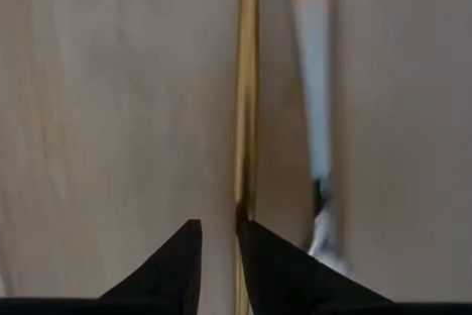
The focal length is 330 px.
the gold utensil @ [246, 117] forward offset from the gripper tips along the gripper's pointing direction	0.010 m
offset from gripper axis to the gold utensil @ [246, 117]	right by 0.006 m; up by 0.039 m
